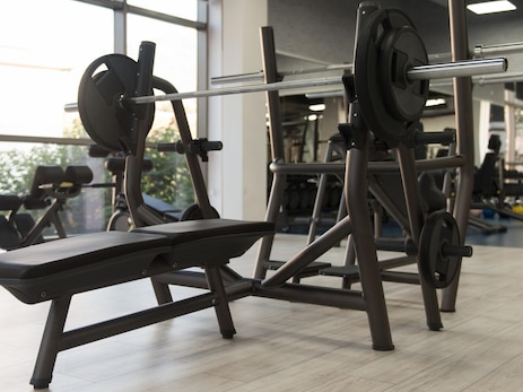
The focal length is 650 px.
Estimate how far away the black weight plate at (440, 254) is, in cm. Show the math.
Opposite edges: (443, 210), (438, 289)
Actual size ~ 26.8 cm
Apparent size = sqrt((443 - 438)**2 + (289 - 210)**2) = 79 px
Distance from the camera = focal length * actual size / apparent size = 650 * 26.8 / 79 = 220.5 cm
